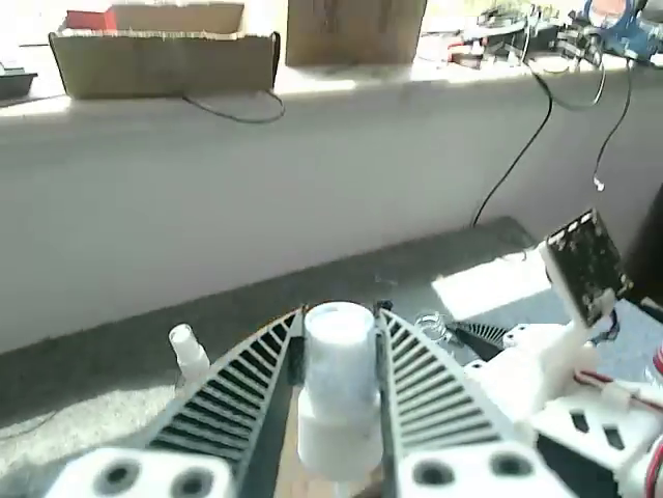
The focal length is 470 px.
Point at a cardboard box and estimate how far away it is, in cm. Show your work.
Position in the image: (160, 51)
Opposite edges: (54, 52), (278, 47)
Apparent size = sqrt((278 - 54)^2 + (52 - 47)^2) = 224 px
Actual size ≈ 18.2 cm
Distance = focal length * actual size / apparent size = 470 * 18.2 / 224 = 38.2 cm
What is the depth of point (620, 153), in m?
0.92
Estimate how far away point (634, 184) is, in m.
1.02
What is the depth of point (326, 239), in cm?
66.7
